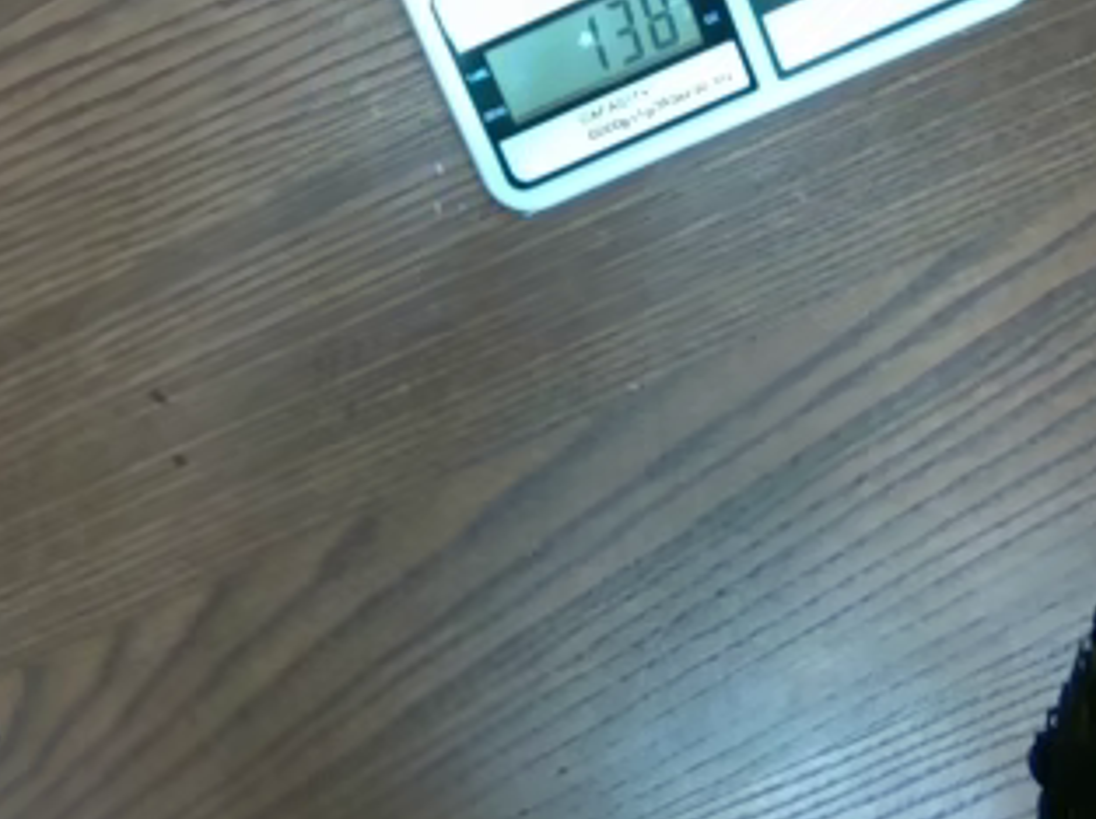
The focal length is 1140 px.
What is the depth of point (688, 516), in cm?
32.1
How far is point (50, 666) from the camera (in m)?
0.333
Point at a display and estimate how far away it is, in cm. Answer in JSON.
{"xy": [607, 43], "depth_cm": 28.9}
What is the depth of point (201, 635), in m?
0.330
